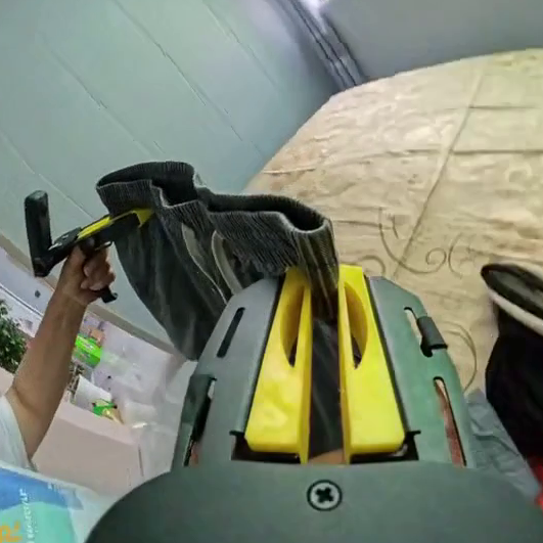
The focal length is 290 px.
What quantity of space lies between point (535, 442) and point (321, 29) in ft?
11.194

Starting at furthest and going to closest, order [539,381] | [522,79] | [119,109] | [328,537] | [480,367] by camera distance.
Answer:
[119,109], [522,79], [480,367], [539,381], [328,537]

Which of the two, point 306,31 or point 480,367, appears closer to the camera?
point 480,367

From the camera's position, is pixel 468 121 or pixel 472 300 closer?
pixel 472 300

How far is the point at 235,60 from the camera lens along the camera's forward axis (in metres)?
2.290

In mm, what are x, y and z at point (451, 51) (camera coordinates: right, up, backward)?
(1390, 1889, -1664)

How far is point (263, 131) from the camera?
259.7 cm

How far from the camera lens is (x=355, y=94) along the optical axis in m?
1.812

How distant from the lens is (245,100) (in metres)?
2.440

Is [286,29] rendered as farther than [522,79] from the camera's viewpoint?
Yes

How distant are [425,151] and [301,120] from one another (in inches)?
84.54

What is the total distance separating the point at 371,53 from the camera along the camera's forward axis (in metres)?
2.250

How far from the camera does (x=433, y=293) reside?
627 mm

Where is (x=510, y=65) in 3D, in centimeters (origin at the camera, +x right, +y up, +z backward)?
(114.0, 108.5, -88.7)

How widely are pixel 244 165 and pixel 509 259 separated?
2415mm

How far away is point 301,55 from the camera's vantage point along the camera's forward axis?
256.3 centimetres

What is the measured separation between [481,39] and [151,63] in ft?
8.677

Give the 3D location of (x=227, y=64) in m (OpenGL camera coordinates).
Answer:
(-0.484, 1.869, -2.264)

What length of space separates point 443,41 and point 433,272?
7.793ft

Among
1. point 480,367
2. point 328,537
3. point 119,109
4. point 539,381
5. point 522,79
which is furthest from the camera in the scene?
point 119,109

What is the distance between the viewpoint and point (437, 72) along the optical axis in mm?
1288

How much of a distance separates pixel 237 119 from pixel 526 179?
241.7 cm

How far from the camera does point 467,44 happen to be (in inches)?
59.32
